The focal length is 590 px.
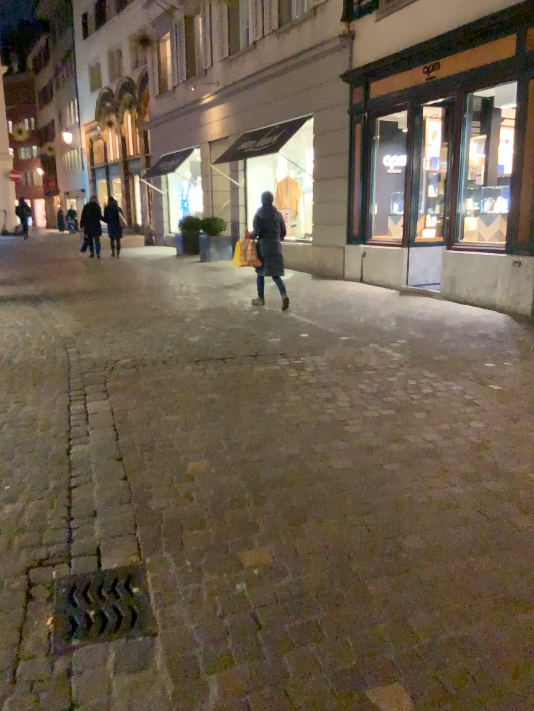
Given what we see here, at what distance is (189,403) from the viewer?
3924 mm

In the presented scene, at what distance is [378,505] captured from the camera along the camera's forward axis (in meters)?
2.62

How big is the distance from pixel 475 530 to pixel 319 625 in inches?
34.9

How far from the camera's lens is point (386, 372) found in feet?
15.0

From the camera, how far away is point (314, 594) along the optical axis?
2023 mm

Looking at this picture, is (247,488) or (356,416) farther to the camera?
(356,416)

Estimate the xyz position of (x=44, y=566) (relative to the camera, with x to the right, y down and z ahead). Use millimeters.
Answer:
(-831, 823, 2230)

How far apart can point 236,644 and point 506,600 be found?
921 mm

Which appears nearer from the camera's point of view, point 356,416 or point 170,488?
point 170,488

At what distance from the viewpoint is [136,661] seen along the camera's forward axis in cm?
177

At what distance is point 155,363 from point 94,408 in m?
1.03

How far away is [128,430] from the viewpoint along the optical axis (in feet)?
11.4

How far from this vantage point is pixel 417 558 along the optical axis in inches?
87.6

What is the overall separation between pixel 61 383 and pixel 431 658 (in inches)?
133

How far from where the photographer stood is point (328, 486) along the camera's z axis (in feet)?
9.17

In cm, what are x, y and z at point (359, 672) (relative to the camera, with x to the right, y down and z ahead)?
(26, 92, 168)

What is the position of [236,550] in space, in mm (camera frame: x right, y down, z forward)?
(-114, 785, 2301)

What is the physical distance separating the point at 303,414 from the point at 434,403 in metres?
0.91

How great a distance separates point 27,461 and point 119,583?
120cm

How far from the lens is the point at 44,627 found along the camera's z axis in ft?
6.26
